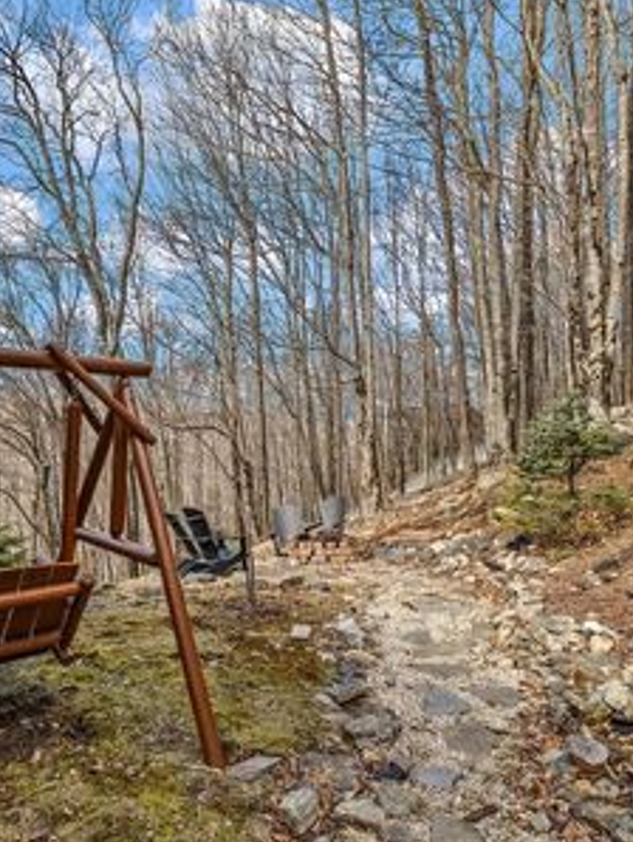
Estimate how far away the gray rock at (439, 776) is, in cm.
260.4
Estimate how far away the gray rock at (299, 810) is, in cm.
231.8
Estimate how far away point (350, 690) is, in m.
3.277
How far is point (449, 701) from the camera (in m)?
3.223
